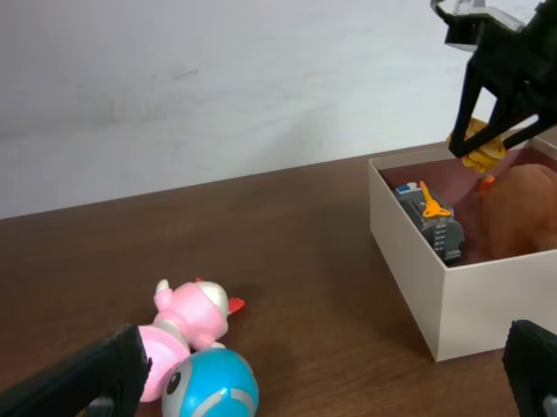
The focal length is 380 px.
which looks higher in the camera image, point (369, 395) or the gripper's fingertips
In the camera image, the gripper's fingertips appear higher than point (369, 395).
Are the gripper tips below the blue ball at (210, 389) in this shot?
No.
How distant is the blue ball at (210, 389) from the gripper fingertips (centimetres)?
Distance is 16.0 cm.
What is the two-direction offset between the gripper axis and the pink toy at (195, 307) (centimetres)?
Aligning the claw with the pink toy at (195, 307) in the gripper frame takes 10.8 cm to the left and 13.3 cm down.
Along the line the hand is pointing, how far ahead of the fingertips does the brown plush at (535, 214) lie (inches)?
Still 8.9 in.
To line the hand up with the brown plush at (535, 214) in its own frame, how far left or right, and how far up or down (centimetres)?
The gripper should go 18.3 cm to the right and 7.8 cm down.
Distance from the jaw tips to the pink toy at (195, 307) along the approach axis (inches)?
6.6 in along the approach axis.
